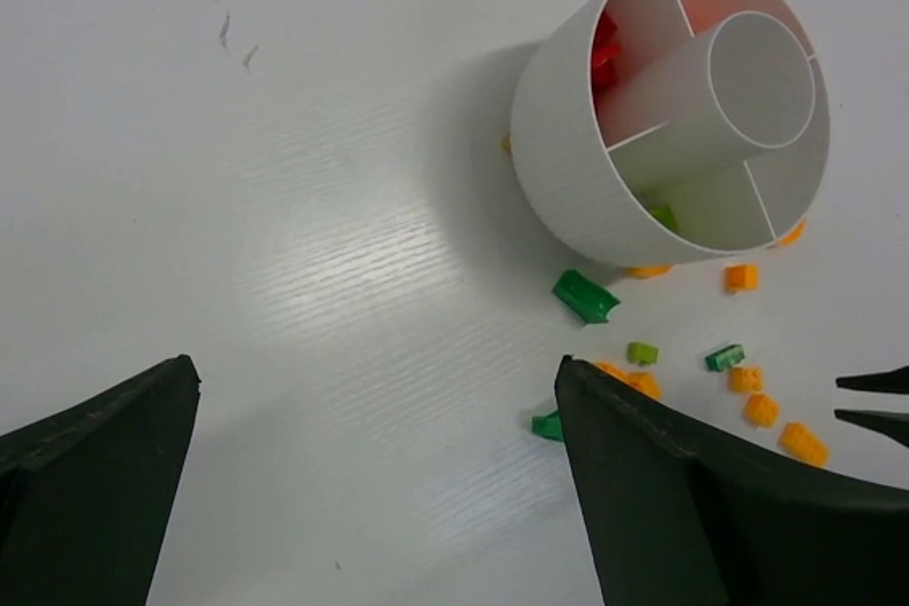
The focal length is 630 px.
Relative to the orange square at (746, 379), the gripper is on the left.
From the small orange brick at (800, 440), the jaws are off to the left as seen in the photo.
